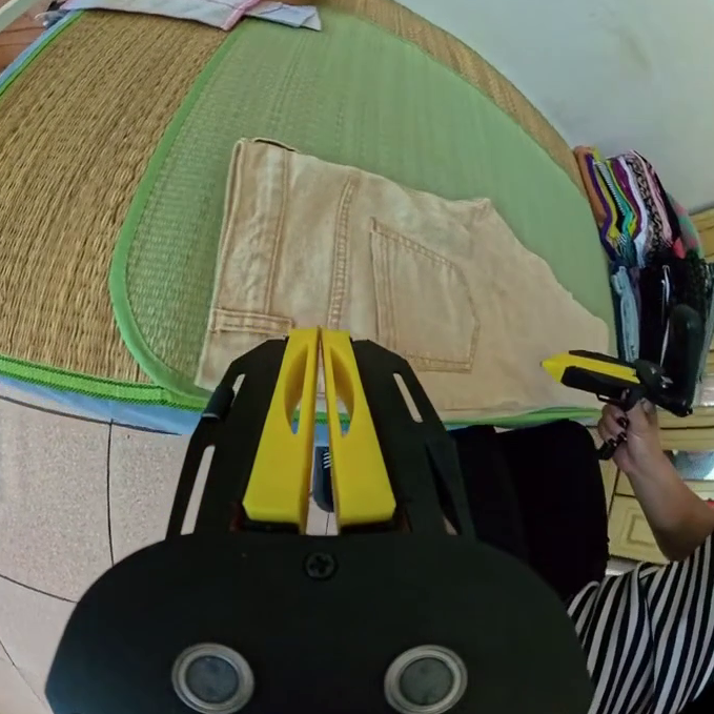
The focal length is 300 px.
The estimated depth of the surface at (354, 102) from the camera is 34cm.
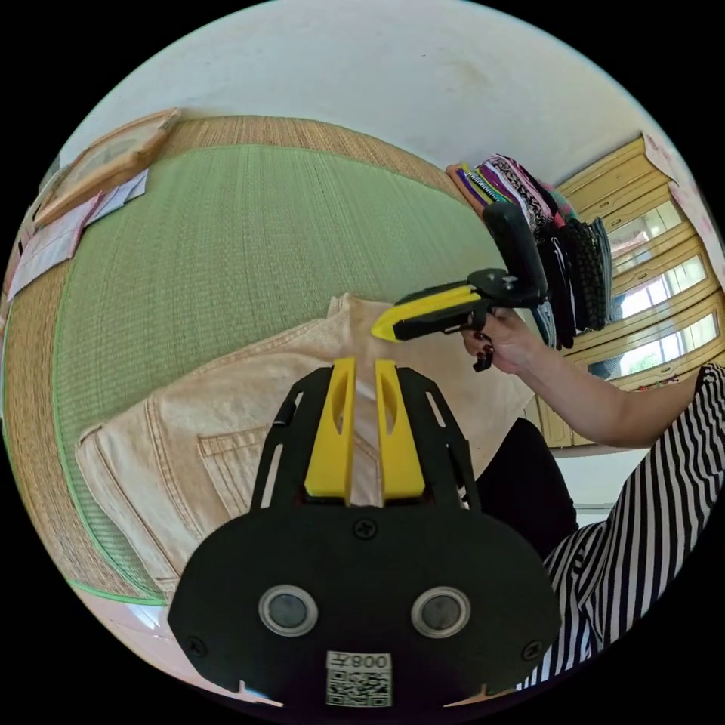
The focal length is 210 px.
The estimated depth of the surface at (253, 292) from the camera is 25cm.
